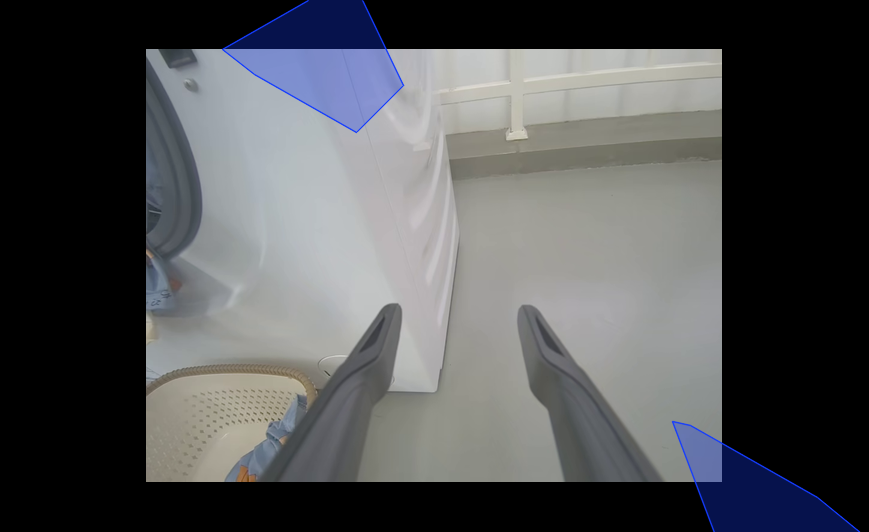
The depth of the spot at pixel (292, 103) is 8 inches.
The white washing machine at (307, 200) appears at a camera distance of 10 inches.
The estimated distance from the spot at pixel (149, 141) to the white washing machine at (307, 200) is 5 inches.
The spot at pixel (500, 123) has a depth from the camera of 44 inches.
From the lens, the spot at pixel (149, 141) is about 10 inches away.
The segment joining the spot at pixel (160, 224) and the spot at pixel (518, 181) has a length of 36 inches.
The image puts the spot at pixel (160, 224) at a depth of 12 inches.
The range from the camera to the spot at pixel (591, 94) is 41 inches.
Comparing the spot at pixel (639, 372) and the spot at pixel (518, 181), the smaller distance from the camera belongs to the spot at pixel (639, 372).
